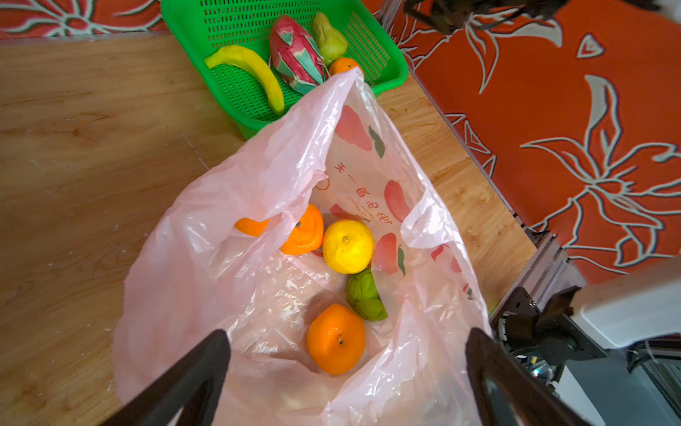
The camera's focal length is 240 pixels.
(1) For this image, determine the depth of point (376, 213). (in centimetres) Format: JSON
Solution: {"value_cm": 29.4}
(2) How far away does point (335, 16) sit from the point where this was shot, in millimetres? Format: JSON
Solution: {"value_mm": 519}
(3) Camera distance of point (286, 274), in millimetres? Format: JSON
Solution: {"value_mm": 347}
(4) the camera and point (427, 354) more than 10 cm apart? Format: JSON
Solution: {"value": true}
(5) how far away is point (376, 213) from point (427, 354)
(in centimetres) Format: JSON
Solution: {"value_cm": 15.0}
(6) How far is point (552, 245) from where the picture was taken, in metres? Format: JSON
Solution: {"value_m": 0.596}
